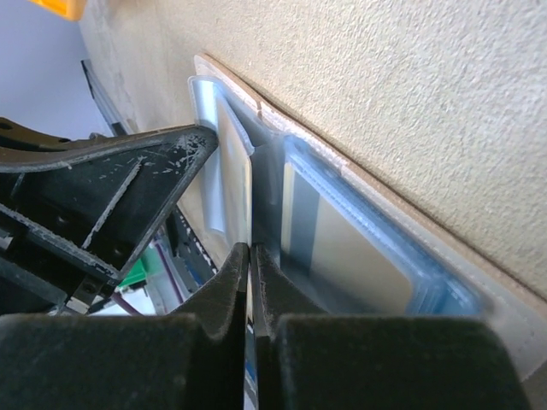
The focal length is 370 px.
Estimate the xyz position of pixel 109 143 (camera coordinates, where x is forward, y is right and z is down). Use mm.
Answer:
(164, -74, -28)

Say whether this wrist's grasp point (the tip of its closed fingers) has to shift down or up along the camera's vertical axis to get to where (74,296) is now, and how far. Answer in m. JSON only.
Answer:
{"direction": "down", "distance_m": 0.024}

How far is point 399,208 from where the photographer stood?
0.292ft

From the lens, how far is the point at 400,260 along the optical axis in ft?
0.29

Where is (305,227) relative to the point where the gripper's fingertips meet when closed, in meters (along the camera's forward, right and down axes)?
(-0.025, 0.020, -0.010)

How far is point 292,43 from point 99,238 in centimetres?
12.9

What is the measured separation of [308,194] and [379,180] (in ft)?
0.08

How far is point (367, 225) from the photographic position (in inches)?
3.80

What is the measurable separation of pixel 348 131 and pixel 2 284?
17.8 centimetres

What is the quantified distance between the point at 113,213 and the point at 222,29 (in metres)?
0.10

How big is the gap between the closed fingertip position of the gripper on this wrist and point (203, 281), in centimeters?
20.4

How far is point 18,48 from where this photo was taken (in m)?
0.52

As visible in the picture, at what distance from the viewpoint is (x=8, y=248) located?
15.8 cm

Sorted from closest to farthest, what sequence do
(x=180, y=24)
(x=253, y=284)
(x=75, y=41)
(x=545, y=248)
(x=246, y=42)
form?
(x=545, y=248), (x=253, y=284), (x=246, y=42), (x=180, y=24), (x=75, y=41)

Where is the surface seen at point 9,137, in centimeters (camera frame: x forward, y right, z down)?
(17.4, -12.9, -3.3)

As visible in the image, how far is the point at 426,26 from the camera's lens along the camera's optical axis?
7.0 cm

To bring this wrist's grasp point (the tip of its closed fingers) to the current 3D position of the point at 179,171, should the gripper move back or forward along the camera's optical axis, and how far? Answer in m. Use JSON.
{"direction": "forward", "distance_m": 0.021}

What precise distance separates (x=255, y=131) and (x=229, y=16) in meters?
0.04

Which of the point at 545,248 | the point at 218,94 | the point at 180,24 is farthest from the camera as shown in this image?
the point at 180,24

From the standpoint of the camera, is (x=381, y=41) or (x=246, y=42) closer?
(x=381, y=41)

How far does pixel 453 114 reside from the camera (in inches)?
2.84

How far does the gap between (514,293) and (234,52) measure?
0.381 ft

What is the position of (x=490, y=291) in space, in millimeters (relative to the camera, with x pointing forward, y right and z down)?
(76, 43, 17)

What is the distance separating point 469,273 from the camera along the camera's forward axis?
7.8cm

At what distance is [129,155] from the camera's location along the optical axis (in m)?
0.17

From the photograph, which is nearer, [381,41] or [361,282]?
[381,41]
